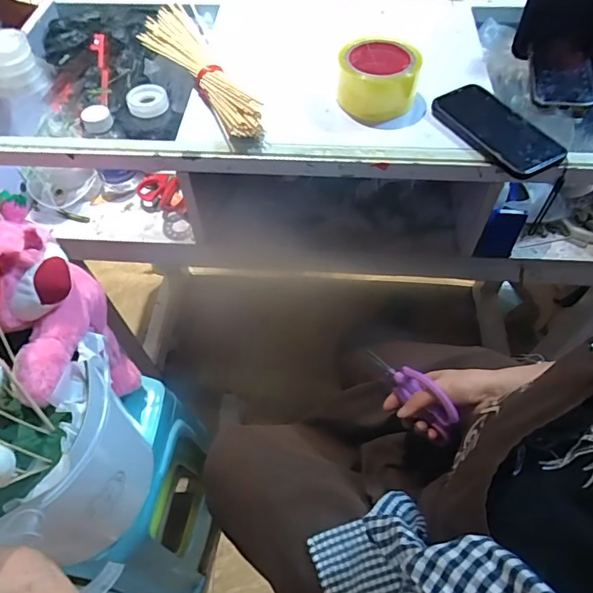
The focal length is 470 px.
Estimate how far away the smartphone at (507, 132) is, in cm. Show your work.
Edges: (445, 93), (547, 169)
True span parallel to the image plane ≈ 15.3 cm
Apparent span = √((547 - 445)² + (169 - 93)²) = 127 px
Depth = focal length · true span / apparent span = 470 · 15.3 / 127 = 56.6 cm
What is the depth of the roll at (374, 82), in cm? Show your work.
Edges: (379, 38), (379, 124)
True span parallel to the image plane ≈ 11.0 cm
Apparent span = 124 - 38 = 86 px
Depth = focal length · true span / apparent span = 470 · 11.0 / 86 = 60.1 cm
